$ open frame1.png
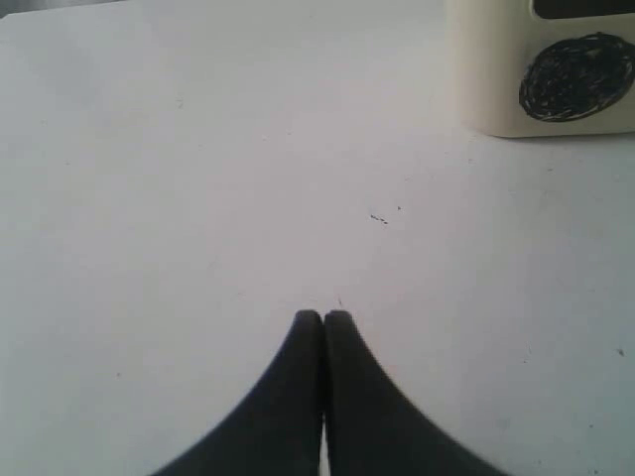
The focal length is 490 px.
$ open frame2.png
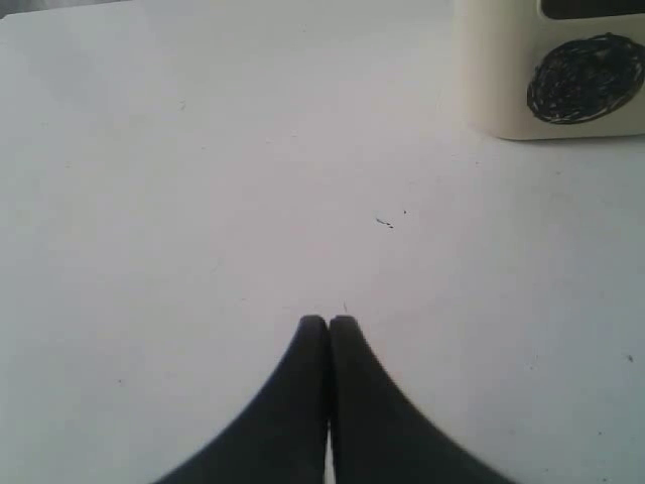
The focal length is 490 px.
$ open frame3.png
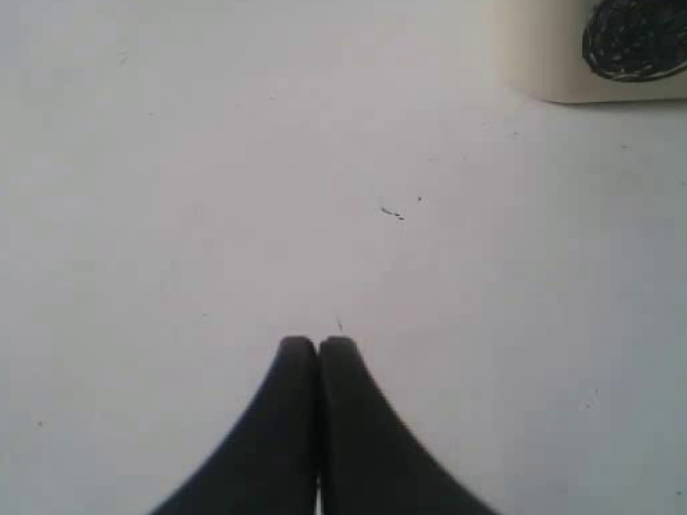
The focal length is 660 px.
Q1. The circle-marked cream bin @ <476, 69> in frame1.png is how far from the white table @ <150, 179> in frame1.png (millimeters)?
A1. Approx. 173 mm

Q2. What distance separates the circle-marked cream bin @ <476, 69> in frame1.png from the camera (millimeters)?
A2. Approx. 218 mm

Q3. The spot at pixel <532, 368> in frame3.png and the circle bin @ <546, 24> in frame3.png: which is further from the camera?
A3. The circle bin @ <546, 24> in frame3.png

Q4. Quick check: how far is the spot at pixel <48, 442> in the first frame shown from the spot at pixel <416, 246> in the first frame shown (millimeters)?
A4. Approx. 158 mm

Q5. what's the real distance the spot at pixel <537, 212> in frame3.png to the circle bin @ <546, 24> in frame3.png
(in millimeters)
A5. Approx. 61 mm

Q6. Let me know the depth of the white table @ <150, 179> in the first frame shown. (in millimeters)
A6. Approx. 265 mm

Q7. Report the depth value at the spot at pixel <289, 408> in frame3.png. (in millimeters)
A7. Approx. 91 mm

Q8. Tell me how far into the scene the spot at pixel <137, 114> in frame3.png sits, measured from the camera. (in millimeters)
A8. Approx. 271 mm

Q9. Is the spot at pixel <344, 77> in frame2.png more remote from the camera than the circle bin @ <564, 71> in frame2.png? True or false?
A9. True

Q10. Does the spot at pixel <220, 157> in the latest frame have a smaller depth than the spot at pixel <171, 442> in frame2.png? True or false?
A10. False

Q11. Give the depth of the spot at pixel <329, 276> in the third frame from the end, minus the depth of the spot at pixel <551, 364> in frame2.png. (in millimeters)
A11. 36 mm

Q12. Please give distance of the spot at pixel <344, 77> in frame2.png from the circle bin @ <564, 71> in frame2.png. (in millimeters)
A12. Approx. 133 mm

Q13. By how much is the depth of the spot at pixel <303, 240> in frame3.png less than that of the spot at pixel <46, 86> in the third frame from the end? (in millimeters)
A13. 131 mm

